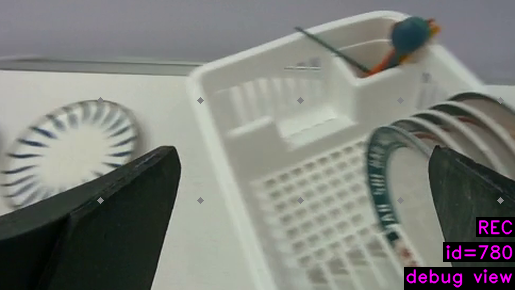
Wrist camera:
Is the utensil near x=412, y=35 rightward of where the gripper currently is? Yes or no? Yes
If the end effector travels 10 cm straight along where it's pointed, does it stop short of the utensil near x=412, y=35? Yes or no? Yes
